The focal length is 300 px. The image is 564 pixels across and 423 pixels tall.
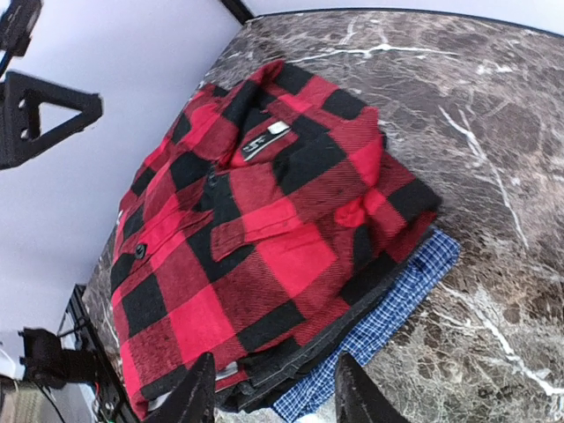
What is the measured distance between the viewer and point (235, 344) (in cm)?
15.7

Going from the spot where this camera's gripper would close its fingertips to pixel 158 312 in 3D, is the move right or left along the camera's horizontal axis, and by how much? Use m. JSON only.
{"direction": "left", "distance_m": 0.078}

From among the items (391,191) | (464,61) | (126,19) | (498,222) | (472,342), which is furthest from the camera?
(126,19)

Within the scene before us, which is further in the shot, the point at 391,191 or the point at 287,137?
the point at 287,137

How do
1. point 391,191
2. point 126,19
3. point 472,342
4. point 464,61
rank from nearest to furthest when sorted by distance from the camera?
point 391,191, point 472,342, point 464,61, point 126,19

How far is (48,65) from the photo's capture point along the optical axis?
383 mm

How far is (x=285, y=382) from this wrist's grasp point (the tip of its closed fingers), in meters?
0.14

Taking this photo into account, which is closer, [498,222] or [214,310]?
[214,310]

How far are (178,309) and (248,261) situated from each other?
57 mm

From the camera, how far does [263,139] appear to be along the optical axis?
20.6 cm

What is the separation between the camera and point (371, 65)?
0.34m

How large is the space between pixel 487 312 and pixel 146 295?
0.27m

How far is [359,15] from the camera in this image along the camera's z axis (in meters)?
0.39

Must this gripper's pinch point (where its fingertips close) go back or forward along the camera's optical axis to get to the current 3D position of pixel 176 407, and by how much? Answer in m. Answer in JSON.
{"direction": "back", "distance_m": 0.033}

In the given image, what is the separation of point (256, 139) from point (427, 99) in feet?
0.69

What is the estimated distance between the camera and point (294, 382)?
0.22 metres

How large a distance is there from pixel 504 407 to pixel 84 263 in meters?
0.73

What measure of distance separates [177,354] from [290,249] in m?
0.10

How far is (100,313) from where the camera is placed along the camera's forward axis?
471mm

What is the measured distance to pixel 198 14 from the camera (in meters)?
0.54

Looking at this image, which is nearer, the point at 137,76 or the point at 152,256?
the point at 152,256

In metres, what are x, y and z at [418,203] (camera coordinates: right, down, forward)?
(0.076, -0.005, 0.147)

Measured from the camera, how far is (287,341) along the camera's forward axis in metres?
0.17

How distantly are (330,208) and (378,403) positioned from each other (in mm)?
107

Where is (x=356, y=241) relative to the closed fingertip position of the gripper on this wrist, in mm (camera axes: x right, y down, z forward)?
(41, -37, 54)

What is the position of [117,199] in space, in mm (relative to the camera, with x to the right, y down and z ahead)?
(-330, -27, 580)

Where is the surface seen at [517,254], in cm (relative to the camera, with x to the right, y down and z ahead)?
(20.4, 3.5, 19.4)
